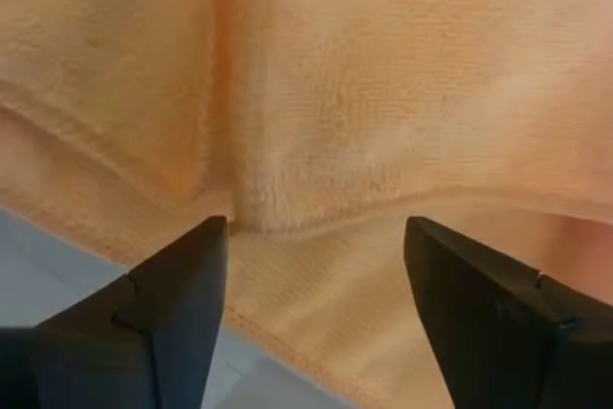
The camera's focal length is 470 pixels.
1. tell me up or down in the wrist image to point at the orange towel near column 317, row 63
Move up in the image.
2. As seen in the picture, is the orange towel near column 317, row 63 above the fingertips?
Yes.
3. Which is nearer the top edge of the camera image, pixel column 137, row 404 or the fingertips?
The fingertips are nearer the top of the camera image than pixel column 137, row 404.
